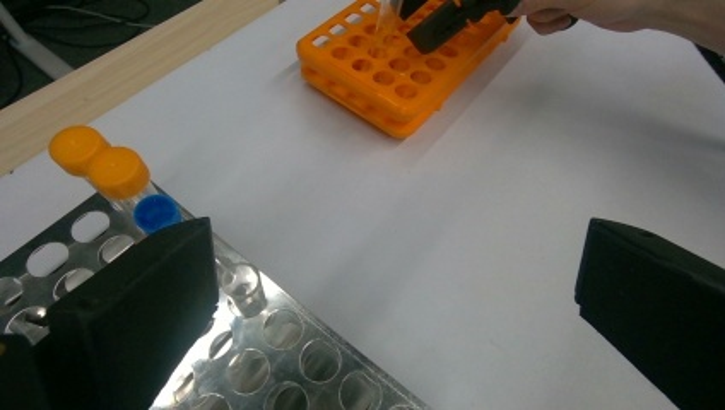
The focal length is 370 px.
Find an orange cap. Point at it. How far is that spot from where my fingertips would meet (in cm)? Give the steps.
Where the fingertips would meet: at (396, 226), depth ≈ 11.2 cm
Orange cap: at (79, 140), depth ≈ 15.8 cm
Forward = object depth − fingertip depth = 15.8 − 11.2 = 4.6 cm
Right of the fingertips ≈ -13.2 cm
Down from the fingertips ≈ -3.4 cm
Total distance = √(forward² + right² + down²) = √(4.6² + (-13.2)² + (-3.4)²) = 14.4 cm
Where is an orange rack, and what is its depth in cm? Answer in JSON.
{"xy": [390, 82], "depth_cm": 30.9}
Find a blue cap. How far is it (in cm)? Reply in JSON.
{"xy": [158, 214], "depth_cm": 14.9}
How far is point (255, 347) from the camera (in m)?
0.171
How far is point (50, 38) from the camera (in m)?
1.334
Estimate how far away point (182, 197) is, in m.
0.289
